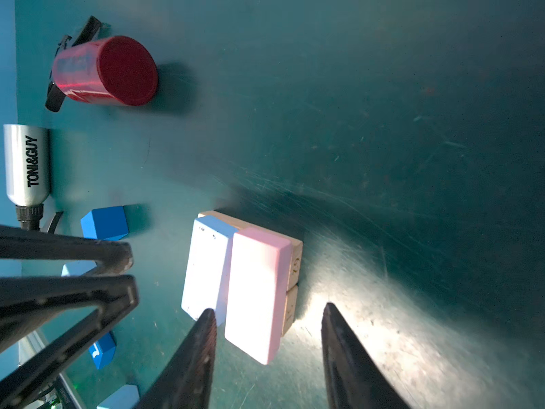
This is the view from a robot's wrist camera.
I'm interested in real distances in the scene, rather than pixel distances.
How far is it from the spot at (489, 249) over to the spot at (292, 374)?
approximately 0.123m
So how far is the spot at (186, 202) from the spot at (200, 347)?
approximately 0.135m
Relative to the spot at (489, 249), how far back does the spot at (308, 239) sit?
approximately 0.039m
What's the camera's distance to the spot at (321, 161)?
approximately 0.126m
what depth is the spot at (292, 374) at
approximately 0.152m
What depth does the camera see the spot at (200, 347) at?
approximately 0.069m
